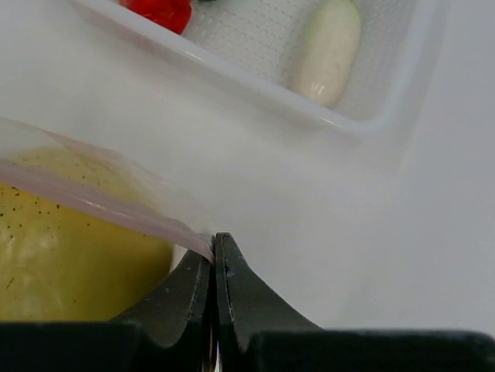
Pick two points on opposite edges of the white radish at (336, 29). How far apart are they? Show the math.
Real size ≈ 5.2 cm
Opposite edges: (309, 21), (359, 37)
Size in pixels = sqrt((359 - 309)^2 + (37 - 21)^2) = 52 px
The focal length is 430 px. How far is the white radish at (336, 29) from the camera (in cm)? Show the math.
Distance = focal length * real size / size in pixels = 430 * 5.2 / 52 = 43.0 cm
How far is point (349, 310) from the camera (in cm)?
42.1
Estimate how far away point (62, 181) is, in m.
0.126
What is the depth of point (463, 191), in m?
0.475
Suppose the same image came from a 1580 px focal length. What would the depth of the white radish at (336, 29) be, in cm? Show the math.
Distance = focal length * real size / size in pixels = 1580 * 5.2 / 52 = 158.0 cm
